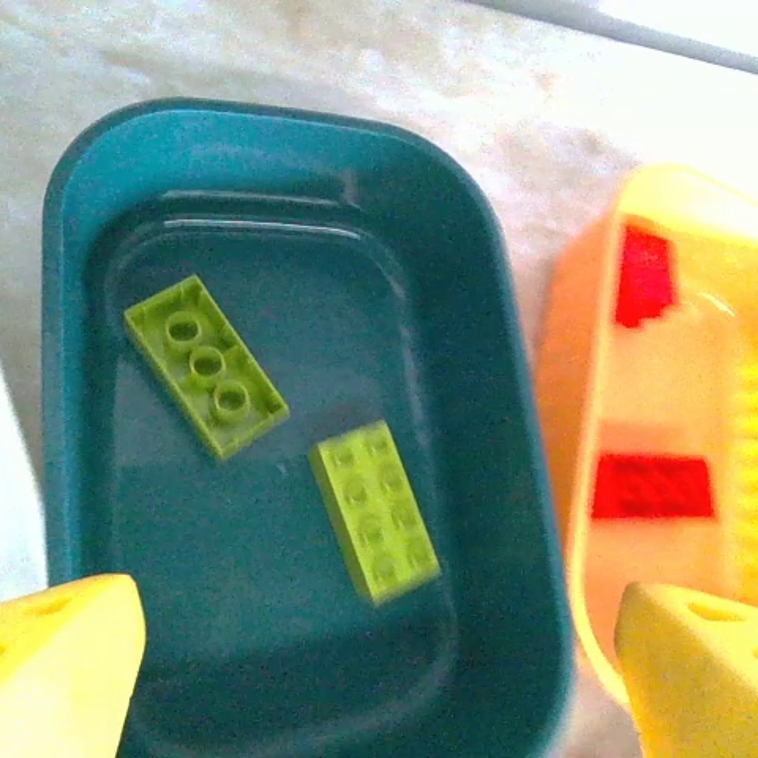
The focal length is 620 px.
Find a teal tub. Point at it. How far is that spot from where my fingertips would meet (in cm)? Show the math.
Where the fingertips would meet: at (380, 611), depth ≈ 9.4 cm
Teal tub: at (341, 240), depth ≈ 28.8 cm
Forward = object depth - fingertip depth = 28.8 - 9.4 = 19.4 cm
Right of the fingertips ≈ -1.6 cm
Down from the fingertips ≈ -10.1 cm
Distance = √(forward² + right² + down²) = √(19.4² + (-1.6)² + (-10.1)²) = 21.9 cm
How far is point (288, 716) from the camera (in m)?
0.236
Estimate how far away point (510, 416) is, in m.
0.239
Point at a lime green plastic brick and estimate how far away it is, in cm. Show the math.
Position in the image: (180, 330)
Edge pixels: (156, 295), (255, 438)
Size in pixels = √((255 - 156)² + (438 - 295)²) = 174 px
Actual size ≈ 6.5 cm
Distance = focal length × actual size / size in pixels = 620 × 6.5 / 174 = 23.2 cm
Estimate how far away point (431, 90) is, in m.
0.337
